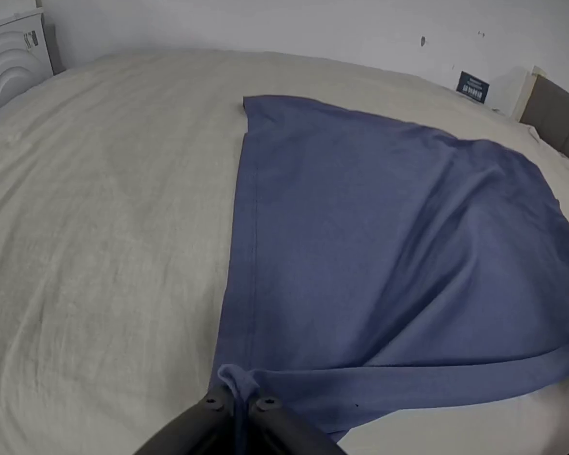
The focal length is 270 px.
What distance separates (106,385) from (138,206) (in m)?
0.156

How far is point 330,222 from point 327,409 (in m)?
0.147

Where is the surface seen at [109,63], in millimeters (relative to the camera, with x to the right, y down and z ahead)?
(-557, -588, 704)

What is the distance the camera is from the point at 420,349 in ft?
0.521

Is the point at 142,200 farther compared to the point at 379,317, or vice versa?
the point at 142,200

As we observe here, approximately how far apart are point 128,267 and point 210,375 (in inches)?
3.98

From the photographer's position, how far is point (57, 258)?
170 mm

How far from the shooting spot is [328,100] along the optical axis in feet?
1.527

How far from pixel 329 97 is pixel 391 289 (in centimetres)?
40.4

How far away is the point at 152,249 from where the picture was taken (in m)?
0.191

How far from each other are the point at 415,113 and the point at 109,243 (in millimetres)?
593

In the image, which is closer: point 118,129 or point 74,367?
point 74,367

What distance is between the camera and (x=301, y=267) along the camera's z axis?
19.4 centimetres

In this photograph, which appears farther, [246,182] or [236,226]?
[246,182]

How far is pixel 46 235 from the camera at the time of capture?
0.183 meters

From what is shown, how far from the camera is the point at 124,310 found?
15.3 cm

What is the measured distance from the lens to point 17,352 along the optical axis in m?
0.110

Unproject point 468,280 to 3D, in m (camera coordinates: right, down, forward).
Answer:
(0.159, 0.039, 0.200)

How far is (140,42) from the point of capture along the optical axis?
89.3cm

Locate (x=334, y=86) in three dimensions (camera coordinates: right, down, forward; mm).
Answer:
(114, -306, 549)

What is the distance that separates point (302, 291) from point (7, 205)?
33.3 centimetres

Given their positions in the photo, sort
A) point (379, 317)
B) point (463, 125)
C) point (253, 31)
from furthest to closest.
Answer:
point (253, 31) > point (463, 125) > point (379, 317)

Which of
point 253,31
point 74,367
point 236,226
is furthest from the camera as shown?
point 253,31
